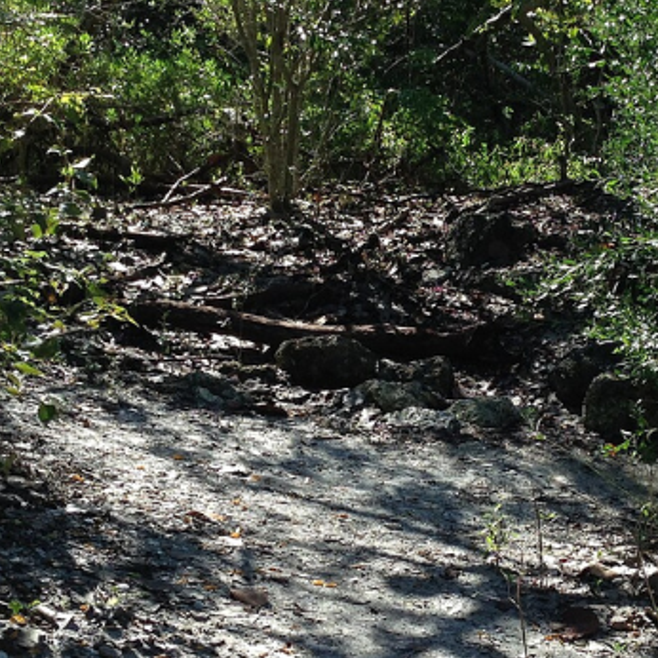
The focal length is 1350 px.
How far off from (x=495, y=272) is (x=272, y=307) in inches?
57.7

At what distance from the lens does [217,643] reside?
3.97m

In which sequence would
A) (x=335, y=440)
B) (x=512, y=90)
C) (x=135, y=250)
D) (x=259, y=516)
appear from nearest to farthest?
(x=259, y=516), (x=335, y=440), (x=135, y=250), (x=512, y=90)

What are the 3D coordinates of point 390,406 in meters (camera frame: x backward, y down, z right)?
(-6.85, 0.39, 0.32)

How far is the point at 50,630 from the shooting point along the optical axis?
370 centimetres

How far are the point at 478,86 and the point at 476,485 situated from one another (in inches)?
293

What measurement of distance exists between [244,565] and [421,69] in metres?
8.33

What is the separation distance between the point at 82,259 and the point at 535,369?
2.70m

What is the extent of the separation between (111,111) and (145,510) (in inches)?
230

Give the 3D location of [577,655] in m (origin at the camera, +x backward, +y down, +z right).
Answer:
(-4.21, 1.03, 0.79)

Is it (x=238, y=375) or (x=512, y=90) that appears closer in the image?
(x=238, y=375)

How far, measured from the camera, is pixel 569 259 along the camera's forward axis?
791 cm

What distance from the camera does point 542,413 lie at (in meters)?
6.92

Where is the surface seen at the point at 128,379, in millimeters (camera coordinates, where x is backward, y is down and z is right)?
(-6770, 250, -985)

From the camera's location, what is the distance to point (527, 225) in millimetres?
9114

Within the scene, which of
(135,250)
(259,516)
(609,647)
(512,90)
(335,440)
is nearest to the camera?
(609,647)

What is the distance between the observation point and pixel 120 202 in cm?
997

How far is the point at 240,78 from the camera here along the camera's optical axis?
32.7 feet

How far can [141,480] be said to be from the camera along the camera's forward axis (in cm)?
522

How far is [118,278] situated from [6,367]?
4132mm

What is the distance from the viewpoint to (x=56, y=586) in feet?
13.0

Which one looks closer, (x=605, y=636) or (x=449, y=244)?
(x=605, y=636)

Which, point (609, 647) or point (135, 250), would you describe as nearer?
point (609, 647)
